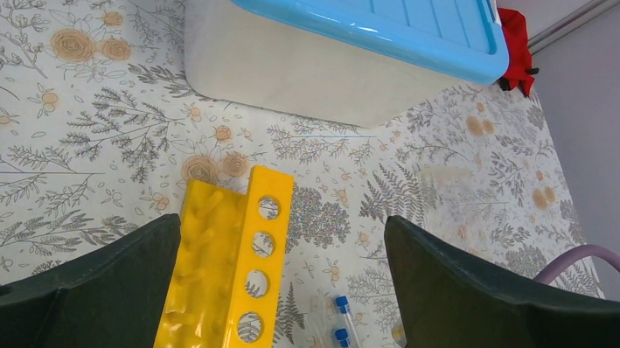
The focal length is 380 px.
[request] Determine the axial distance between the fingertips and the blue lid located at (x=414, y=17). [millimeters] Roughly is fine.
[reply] approx. 253 millimetres
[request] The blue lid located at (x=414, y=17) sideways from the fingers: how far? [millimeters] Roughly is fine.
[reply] right by 118 millimetres
